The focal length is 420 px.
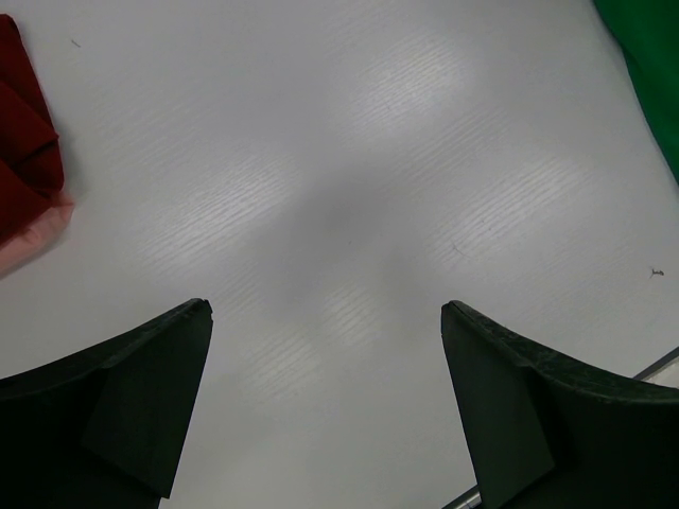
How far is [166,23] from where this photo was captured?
11.01 inches

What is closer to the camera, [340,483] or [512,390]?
[512,390]

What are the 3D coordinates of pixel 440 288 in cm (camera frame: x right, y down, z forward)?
(7.7, 2.2, 32.7)

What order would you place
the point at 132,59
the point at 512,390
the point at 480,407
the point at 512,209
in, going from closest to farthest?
the point at 512,390 < the point at 480,407 < the point at 132,59 < the point at 512,209

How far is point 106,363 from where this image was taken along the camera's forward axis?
8.8 centimetres

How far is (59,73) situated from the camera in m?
0.276

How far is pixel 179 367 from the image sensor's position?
0.121 metres

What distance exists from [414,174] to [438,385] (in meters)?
0.171

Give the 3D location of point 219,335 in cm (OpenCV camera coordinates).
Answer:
(-9.3, 5.7, 31.2)

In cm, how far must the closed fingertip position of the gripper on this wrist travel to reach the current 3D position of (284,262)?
16.6

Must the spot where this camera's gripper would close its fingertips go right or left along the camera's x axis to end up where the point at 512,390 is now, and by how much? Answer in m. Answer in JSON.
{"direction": "right", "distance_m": 0.043}

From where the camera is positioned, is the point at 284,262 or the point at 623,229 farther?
the point at 623,229

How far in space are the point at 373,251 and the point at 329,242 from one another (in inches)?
1.37

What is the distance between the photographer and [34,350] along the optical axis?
0.298 m

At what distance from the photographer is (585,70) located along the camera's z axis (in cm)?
31.7

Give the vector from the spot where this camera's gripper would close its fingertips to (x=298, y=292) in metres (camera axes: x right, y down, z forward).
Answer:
(-0.027, 0.008, 0.165)

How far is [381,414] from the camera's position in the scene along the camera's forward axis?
336 millimetres

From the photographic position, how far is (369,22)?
0.294 metres

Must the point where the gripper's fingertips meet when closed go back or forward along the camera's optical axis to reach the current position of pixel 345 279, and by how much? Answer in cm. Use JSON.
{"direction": "forward", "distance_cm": 16.8}

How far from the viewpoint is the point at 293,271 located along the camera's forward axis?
312 millimetres

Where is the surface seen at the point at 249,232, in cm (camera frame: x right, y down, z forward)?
(-6.8, -2.0, 30.5)

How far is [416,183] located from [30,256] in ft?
0.926

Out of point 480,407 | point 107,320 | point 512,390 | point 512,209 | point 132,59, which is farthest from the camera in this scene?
point 512,209

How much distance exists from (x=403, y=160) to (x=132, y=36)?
206mm

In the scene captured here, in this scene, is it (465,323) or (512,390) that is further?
(465,323)

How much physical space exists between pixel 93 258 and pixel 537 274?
0.338m

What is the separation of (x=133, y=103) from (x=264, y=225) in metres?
0.122
